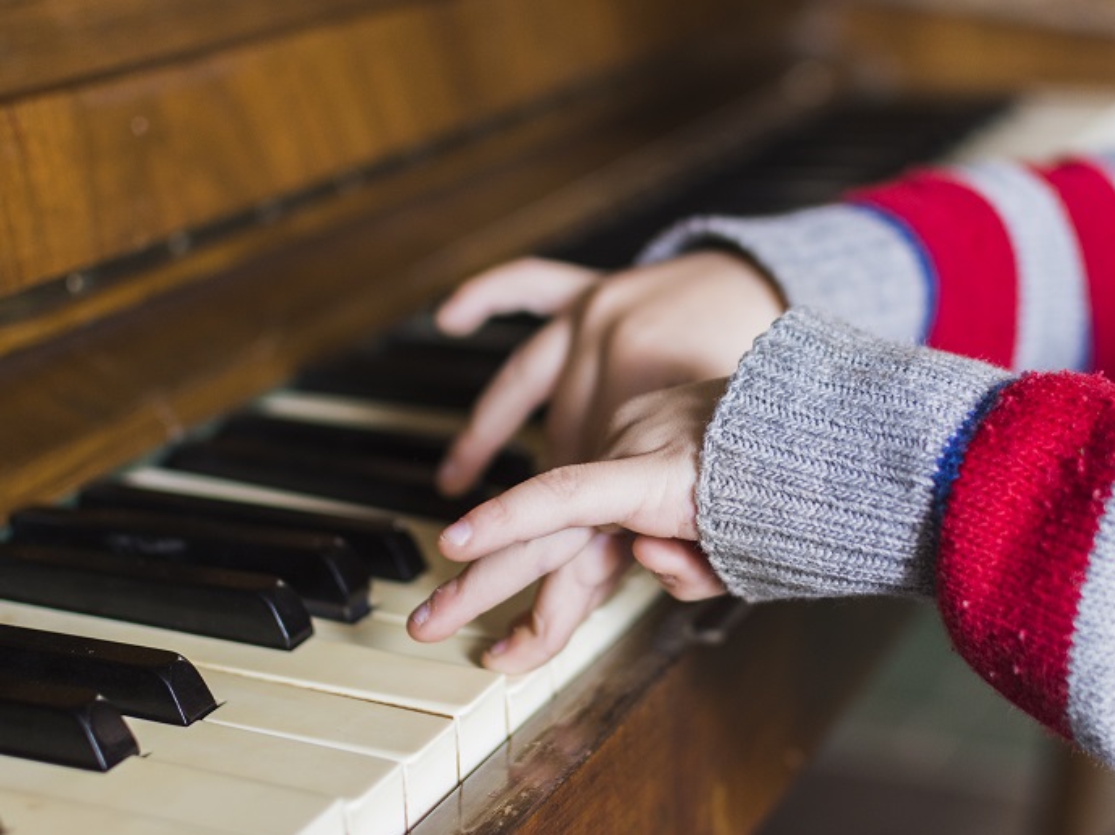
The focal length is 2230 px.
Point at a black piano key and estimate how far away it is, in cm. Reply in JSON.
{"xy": [211, 547], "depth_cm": 45.8}
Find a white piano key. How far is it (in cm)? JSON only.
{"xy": [292, 771], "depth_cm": 38.6}
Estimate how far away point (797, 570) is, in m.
0.44
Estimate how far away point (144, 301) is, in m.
0.54
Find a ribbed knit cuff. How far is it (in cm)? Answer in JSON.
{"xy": [830, 463], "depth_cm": 43.1}
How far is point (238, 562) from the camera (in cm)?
45.3
